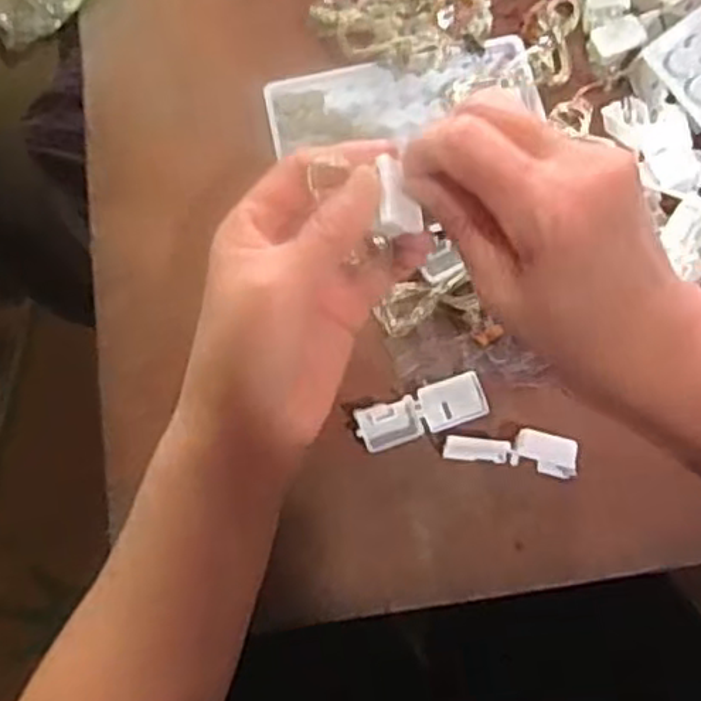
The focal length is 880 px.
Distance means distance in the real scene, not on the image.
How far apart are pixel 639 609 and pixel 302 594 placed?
1.080 feet

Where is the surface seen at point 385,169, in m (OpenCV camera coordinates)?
(0.013, -0.066, 0.319)

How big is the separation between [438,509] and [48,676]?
0.165m

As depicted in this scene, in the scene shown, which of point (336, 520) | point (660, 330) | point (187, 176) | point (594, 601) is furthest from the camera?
point (594, 601)

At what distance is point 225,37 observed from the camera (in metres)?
0.443

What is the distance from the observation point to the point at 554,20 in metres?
0.442

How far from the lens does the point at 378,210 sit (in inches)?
12.49

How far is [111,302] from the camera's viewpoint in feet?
1.339

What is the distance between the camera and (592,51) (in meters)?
0.430

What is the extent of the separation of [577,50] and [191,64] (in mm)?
194

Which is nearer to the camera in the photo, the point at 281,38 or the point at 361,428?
the point at 361,428

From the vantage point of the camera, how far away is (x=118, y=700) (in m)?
0.310

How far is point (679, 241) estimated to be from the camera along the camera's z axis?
395mm

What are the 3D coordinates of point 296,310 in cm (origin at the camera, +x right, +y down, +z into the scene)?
(-2.0, -1.5, 32.5)

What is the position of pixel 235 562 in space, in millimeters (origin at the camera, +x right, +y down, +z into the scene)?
(-44, 81, 340)

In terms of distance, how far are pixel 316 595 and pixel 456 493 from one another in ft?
0.240

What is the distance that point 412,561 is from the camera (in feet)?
1.225

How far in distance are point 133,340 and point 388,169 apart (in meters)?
0.152

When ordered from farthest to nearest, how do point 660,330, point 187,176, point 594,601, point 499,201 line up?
point 594,601
point 187,176
point 660,330
point 499,201

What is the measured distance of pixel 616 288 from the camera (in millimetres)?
298

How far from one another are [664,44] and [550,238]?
186 mm

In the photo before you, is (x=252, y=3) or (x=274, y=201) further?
(x=252, y=3)

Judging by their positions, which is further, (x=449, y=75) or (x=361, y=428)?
(x=449, y=75)
